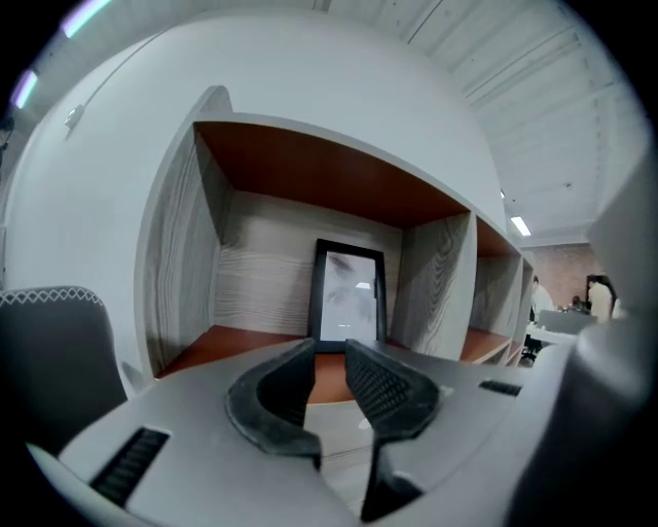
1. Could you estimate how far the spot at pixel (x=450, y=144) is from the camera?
343 mm.
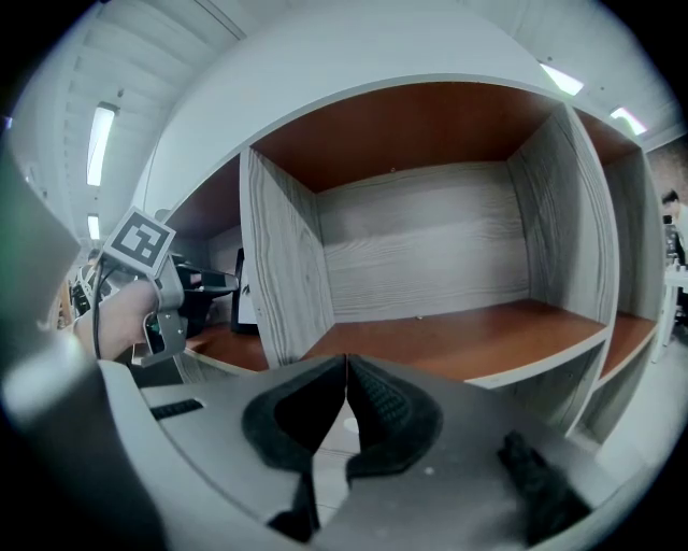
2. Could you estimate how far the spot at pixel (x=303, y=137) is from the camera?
116 mm.
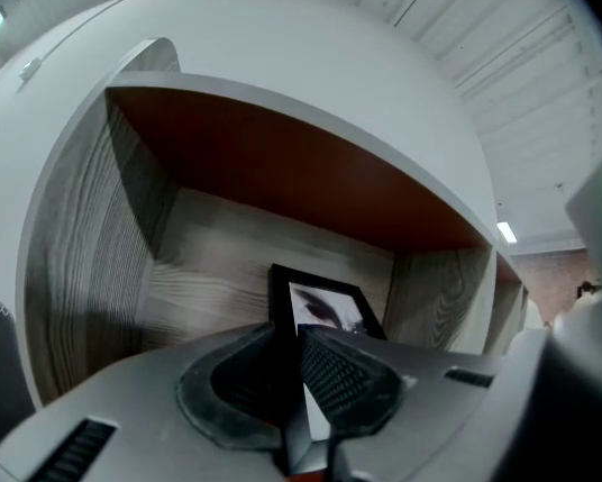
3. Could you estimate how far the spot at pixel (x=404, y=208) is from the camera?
107 mm.
